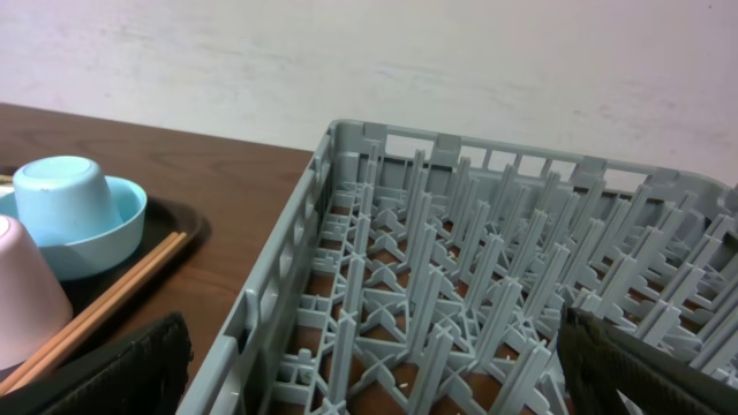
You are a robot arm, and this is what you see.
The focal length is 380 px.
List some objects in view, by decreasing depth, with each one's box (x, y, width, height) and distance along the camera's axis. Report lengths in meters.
gray plastic dish rack: [179, 121, 559, 293], 0.365 m
light blue bowl: [0, 176, 146, 105], 0.298 m
light blue cup: [13, 156, 109, 92], 0.286 m
wooden chopstick: [0, 233, 187, 164], 0.271 m
pink cup: [0, 216, 73, 154], 0.247 m

